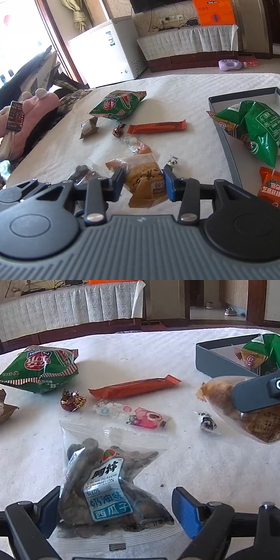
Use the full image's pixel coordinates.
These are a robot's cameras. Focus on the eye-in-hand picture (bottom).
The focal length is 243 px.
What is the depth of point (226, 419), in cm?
15.4
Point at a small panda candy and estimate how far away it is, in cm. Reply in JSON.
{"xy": [208, 421], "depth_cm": 24.0}
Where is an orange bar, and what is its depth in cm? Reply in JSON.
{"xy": [133, 387], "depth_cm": 30.9}
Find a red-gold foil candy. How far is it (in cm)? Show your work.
Position in the image: (71, 401)
Edge pixels: (72, 411), (74, 391)
Size in the image = √((74 − 72)² + (411 − 391)²) = 20 px
Actual size ≈ 2.5 cm
Distance from the camera = focal length × actual size / size in the image = 243 × 2.5 / 20 = 30.4 cm
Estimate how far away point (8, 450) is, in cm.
25.2
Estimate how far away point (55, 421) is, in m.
0.285
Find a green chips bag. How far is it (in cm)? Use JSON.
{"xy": [37, 370], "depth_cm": 30.5}
